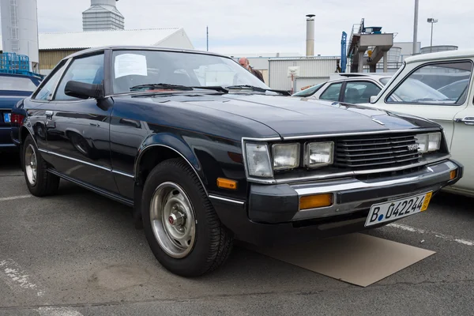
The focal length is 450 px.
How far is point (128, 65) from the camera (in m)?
3.645
